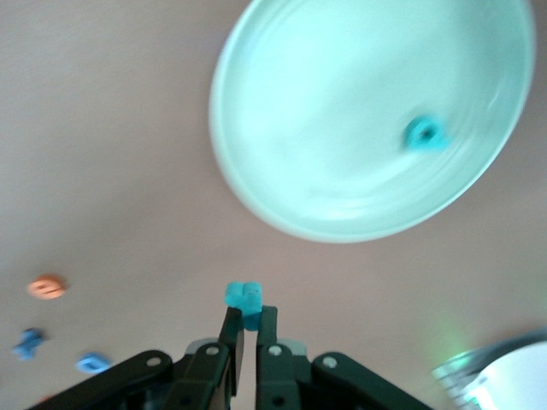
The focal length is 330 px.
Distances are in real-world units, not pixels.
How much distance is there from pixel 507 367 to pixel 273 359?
0.455 m

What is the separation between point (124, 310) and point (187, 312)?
2.60 inches

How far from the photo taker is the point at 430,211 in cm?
25.1

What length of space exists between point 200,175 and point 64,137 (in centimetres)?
9.8

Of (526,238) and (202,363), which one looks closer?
(202,363)

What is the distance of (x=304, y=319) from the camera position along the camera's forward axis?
0.374 metres

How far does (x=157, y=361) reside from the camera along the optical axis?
11.0 centimetres

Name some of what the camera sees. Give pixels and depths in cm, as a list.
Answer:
- teal letter [243, 298]: 14.9 cm

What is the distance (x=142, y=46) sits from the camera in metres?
0.200

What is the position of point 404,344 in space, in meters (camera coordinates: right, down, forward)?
(0.163, 0.175, 0.415)

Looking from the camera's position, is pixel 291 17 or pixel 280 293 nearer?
pixel 291 17

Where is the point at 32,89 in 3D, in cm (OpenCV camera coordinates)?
(-15.7, -7.6, 21.2)

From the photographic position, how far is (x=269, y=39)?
196mm

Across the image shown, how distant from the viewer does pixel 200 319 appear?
1.194 feet

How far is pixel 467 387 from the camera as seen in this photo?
47.3cm

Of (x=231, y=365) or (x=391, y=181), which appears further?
(x=391, y=181)

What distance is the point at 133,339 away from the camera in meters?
0.381

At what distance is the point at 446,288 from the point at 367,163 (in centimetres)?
19.6
